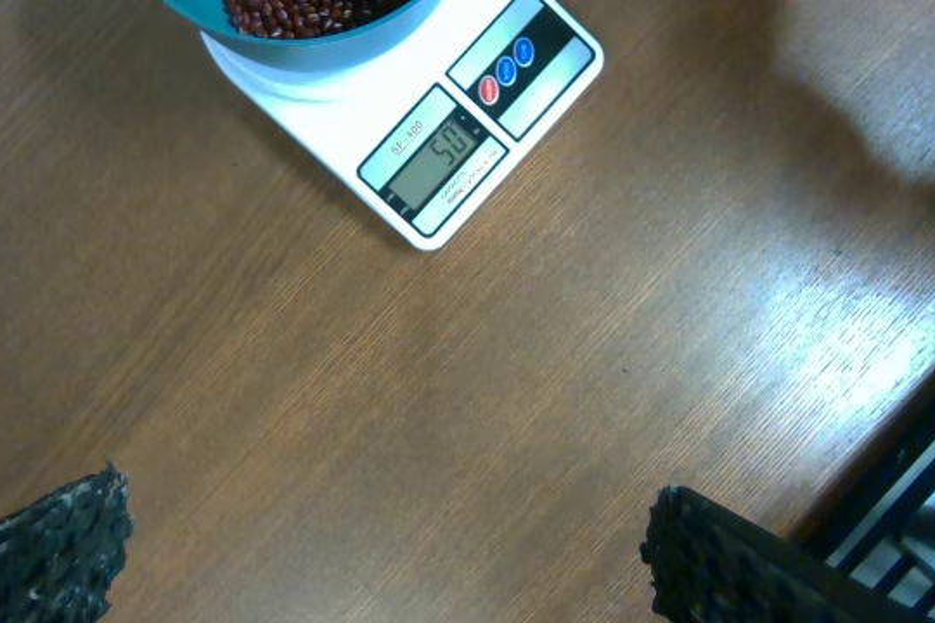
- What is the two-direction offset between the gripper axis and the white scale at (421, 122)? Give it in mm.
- 13mm right; 31mm up.
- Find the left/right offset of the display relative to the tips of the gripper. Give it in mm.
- 28mm right.
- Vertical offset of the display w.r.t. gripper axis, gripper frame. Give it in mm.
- 18mm up.
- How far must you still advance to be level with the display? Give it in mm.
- 247mm.
